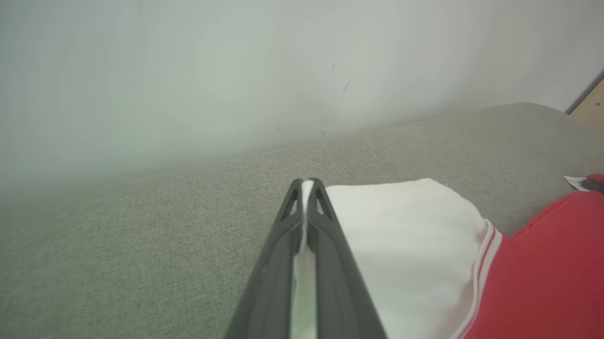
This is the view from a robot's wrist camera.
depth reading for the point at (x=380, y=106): 45 centimetres
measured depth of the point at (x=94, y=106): 26 centimetres
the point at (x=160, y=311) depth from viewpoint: 14 centimetres
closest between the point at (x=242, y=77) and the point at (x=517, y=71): The point at (x=242, y=77)
